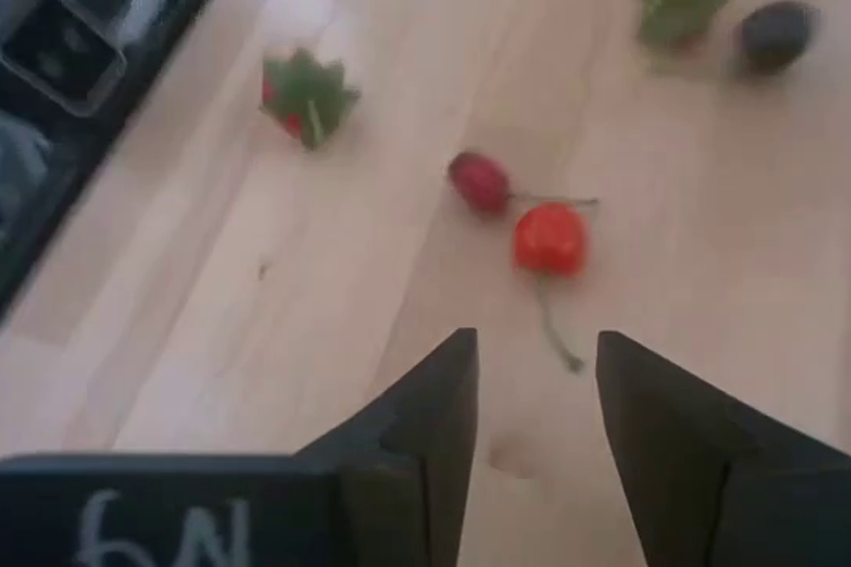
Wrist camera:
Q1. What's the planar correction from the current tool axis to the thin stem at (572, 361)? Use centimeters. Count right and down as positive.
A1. (1.7, 2.6)

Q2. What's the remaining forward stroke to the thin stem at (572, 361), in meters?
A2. 0.050

